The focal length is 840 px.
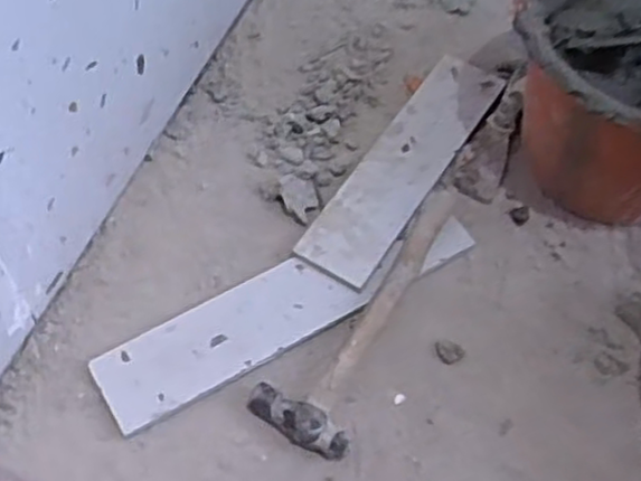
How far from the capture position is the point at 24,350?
764 millimetres

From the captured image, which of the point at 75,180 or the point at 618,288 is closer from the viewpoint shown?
the point at 75,180

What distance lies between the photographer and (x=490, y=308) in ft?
2.669

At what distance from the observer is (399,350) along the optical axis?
777 mm

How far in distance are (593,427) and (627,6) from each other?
404 millimetres

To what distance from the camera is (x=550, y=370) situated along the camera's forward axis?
2.563ft

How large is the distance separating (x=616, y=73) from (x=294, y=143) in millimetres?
327

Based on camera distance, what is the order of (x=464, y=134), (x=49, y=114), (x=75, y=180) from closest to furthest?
1. (x=49, y=114)
2. (x=75, y=180)
3. (x=464, y=134)

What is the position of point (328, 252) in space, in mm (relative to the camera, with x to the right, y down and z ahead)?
(8, 11, 824)

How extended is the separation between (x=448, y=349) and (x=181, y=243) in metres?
0.279

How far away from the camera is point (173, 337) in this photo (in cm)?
77.0

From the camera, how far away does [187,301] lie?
794mm

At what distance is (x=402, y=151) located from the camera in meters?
0.887

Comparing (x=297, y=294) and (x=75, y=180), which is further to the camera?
(x=297, y=294)

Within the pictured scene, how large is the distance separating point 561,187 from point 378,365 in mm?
270

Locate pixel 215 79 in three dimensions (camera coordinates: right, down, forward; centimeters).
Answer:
(-11.8, -18.0, 94.1)

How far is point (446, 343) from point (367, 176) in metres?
0.196

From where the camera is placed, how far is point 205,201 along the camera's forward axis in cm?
86.3

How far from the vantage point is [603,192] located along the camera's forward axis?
2.704ft

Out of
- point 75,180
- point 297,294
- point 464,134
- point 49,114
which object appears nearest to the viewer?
point 49,114

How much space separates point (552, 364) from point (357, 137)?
1.013 feet

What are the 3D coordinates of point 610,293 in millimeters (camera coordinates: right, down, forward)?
(282, 52, 826)

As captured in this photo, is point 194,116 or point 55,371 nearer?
point 55,371
